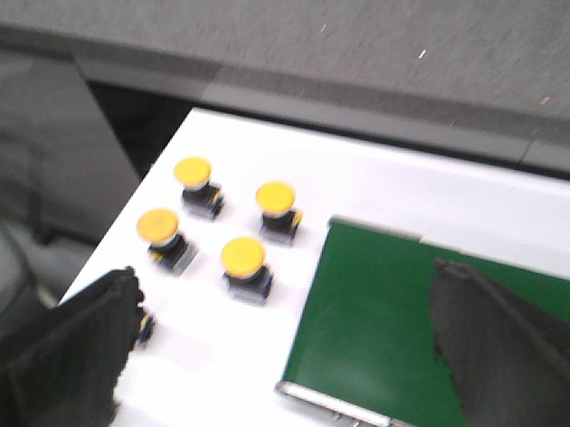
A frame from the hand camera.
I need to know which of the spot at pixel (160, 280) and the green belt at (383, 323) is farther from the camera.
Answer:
spot at pixel (160, 280)
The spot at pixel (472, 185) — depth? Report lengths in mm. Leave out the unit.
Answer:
500
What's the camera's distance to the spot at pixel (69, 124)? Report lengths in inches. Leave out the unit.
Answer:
31.0
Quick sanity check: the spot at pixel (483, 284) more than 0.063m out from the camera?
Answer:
yep
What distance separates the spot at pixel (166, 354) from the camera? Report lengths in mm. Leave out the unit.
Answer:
410
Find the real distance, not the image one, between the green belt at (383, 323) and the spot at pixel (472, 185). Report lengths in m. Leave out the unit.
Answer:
0.234
